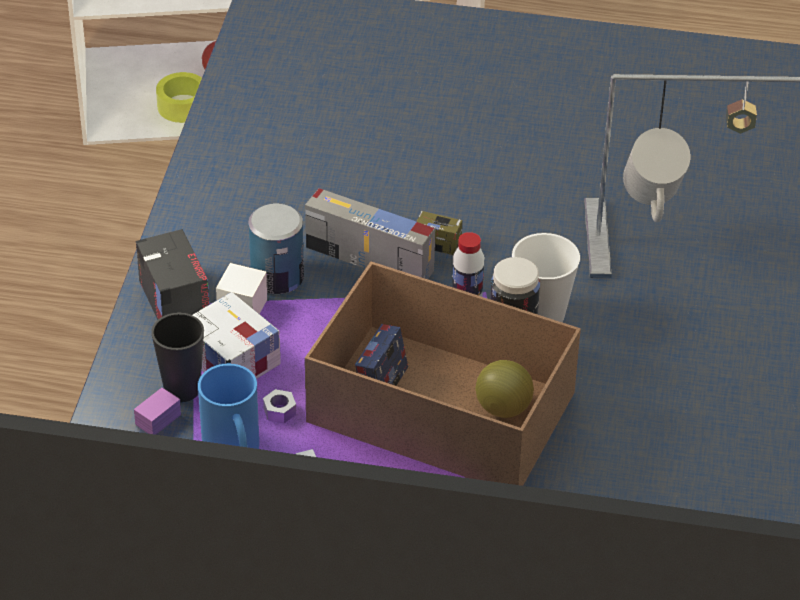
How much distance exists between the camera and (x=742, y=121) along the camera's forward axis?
3096 mm

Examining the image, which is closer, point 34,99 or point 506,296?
point 506,296

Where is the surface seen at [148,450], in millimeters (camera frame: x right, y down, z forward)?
(-263, 158, 2368)

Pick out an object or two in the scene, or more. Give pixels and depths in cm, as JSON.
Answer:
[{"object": "nut", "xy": [279, 400], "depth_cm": 298.3}, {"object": "box", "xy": [238, 336], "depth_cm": 299.1}]

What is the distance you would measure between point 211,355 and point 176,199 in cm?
37.6

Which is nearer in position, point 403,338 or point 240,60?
point 403,338

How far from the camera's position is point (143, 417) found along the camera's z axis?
9.630 ft

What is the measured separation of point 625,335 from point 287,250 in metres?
0.48

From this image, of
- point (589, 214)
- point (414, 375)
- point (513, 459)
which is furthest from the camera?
point (589, 214)

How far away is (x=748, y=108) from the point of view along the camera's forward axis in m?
3.07

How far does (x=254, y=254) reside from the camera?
3104 millimetres

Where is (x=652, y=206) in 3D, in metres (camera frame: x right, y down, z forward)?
(0.351, -0.130, 3.142)

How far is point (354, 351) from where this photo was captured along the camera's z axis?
3.06m

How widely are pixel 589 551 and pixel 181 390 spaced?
797 millimetres

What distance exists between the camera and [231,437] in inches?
113.16

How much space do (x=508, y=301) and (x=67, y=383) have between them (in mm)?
1359

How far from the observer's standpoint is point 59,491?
244.0 centimetres

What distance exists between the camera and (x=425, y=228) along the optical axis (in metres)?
3.12
